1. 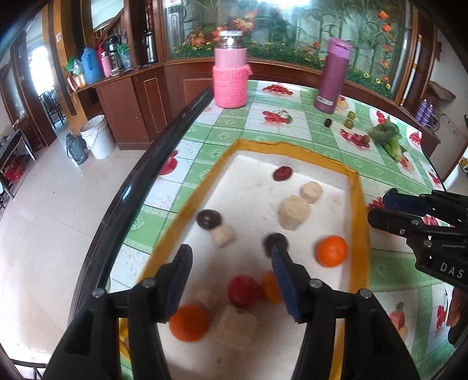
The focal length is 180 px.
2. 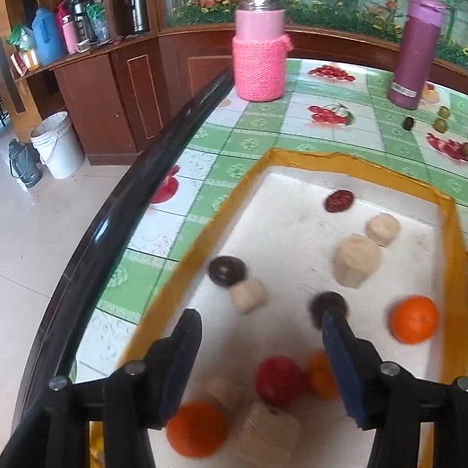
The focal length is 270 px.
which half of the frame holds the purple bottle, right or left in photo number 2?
right
